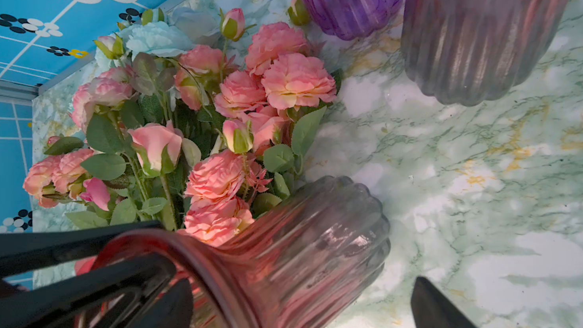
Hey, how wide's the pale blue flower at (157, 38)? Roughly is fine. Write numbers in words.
thirty-six millimetres
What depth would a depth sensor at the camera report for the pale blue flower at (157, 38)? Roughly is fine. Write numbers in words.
two hundred eighty-eight millimetres
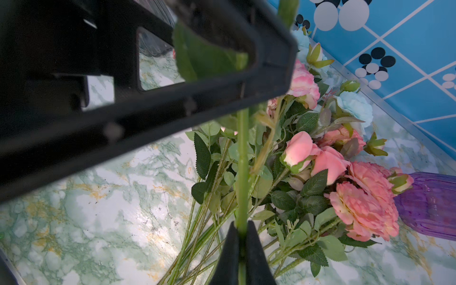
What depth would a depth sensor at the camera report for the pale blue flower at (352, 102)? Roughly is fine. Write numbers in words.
two hundred forty-eight millimetres
